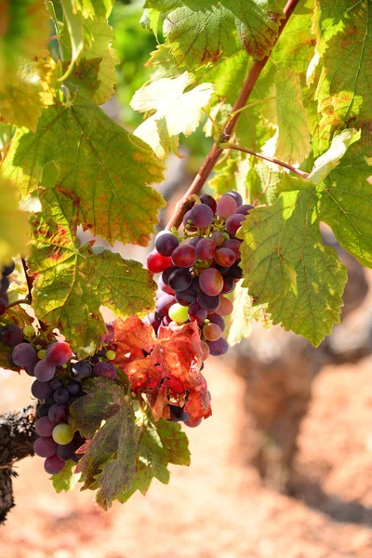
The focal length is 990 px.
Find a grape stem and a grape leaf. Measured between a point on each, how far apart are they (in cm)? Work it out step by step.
Grape stem: at (265, 158), depth: about 65.6 cm
Grape leaf: at (80, 277), depth: about 61.7 cm
Difference across the image: about 14.2 cm
Depth difference = 65.6 - 61.7 = 3.9 cm
Distance = sqrt(difference across the image^2 + depth difference^2) = sqrt(14.2^2 + 3.9^2) = 14.7 cm
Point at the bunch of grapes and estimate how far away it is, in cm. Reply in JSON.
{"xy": [199, 270], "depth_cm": 64.7}
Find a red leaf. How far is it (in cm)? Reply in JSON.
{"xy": [164, 365], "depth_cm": 64.7}
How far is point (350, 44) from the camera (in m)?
0.651
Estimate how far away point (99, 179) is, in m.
0.605
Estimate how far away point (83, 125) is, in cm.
60.2
